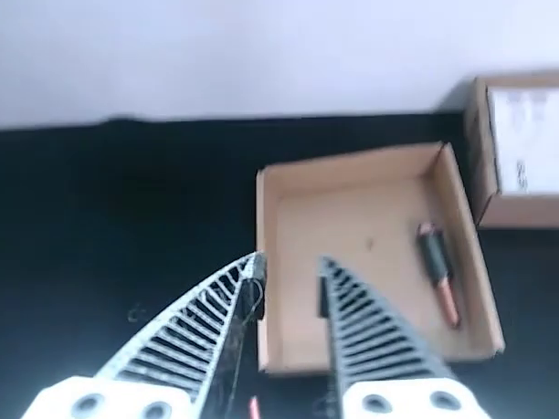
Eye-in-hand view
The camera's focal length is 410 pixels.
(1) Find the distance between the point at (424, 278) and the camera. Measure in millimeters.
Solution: 316mm
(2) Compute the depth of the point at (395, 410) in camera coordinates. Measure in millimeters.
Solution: 74mm
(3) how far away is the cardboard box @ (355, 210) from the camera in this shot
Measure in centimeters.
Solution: 35.4cm
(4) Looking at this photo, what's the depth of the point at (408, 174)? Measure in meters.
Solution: 0.354m
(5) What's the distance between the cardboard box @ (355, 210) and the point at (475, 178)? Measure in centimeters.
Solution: 9.5cm
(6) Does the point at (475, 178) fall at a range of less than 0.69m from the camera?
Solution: yep
